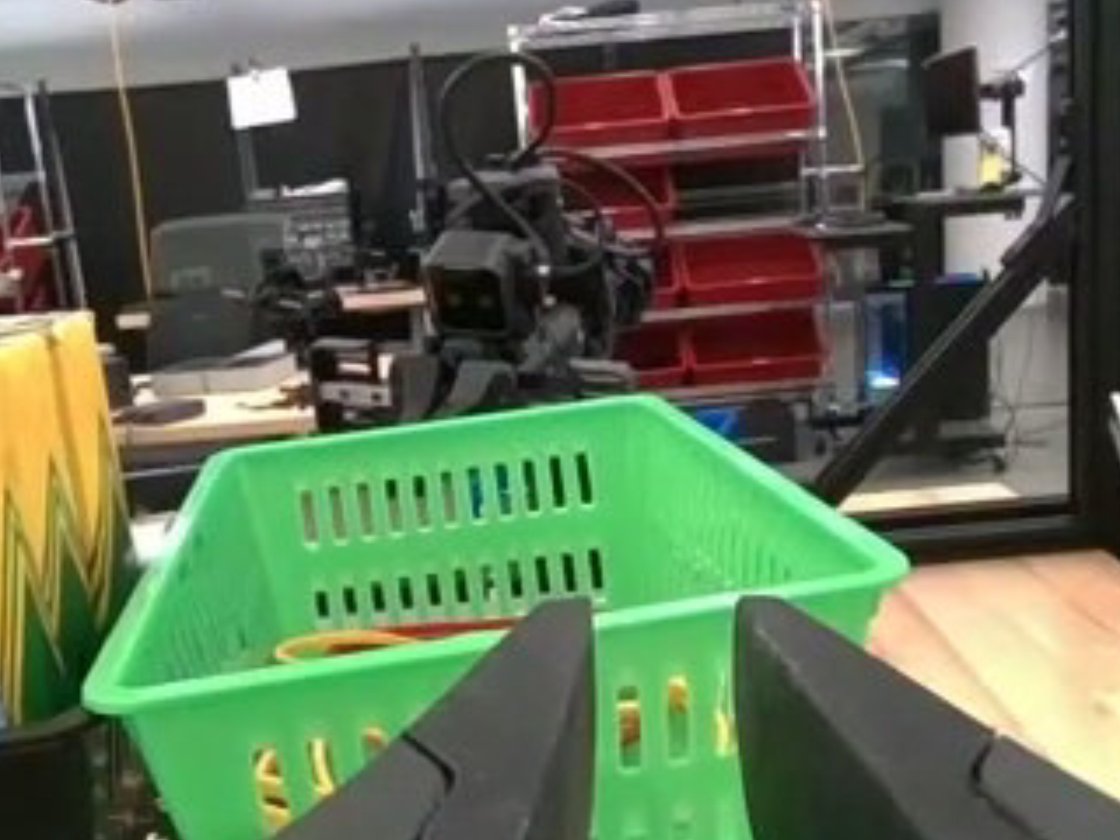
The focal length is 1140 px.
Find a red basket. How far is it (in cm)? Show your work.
Location: (740, 271)
Opposite edges: (680, 269), (820, 269)
Size in the image = 820 - 680 = 140 px
Physical size: about 49.4 cm
Depth = focal length * physical size / size in the image = 1140 * 49.4 / 140 = 402.3 cm
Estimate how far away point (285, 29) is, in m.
4.792
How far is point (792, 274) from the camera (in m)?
3.973
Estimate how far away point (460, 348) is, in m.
0.601
